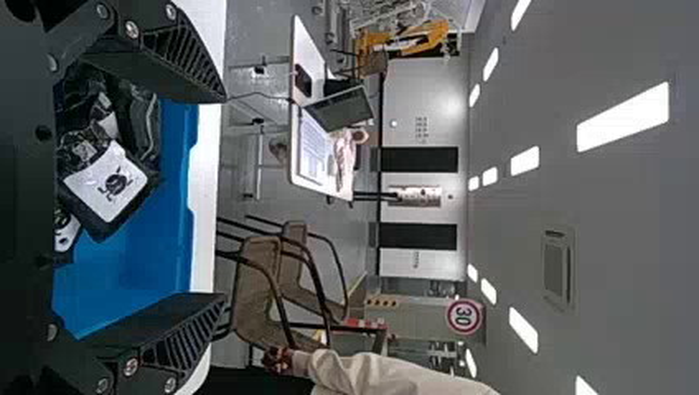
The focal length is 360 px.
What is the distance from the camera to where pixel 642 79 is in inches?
103.71

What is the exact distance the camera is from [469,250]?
8.263 meters

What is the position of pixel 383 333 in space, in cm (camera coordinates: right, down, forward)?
(17.7, 86.9, 225.2)

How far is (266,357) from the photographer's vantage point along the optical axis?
3.363 feet

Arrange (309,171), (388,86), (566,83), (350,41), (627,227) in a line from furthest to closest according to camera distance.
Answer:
1. (388,86)
2. (350,41)
3. (566,83)
4. (627,227)
5. (309,171)

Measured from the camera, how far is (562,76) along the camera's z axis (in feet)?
13.142

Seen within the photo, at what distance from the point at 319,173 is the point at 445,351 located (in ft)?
31.043

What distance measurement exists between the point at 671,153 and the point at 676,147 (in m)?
0.050

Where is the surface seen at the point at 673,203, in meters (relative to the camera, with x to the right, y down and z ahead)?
(2.055, 0.048, 2.292)

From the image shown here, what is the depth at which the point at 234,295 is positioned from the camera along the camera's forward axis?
1410 millimetres

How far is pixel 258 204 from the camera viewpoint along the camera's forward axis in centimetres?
261.2

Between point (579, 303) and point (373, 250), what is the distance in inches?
209.87

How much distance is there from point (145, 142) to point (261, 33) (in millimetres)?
2583

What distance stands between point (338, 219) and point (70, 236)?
5321 millimetres

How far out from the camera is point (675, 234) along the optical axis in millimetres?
2273

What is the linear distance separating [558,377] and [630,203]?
7.496 ft

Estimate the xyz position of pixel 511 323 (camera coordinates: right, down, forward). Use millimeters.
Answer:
(2500, 2042, 5679)

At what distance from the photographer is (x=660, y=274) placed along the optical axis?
2.388m

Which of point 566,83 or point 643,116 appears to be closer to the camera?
point 643,116

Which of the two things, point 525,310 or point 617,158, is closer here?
point 617,158

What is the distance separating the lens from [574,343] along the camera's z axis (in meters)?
3.557

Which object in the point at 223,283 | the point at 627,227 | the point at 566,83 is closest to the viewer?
the point at 223,283

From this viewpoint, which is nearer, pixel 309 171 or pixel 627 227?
pixel 309 171
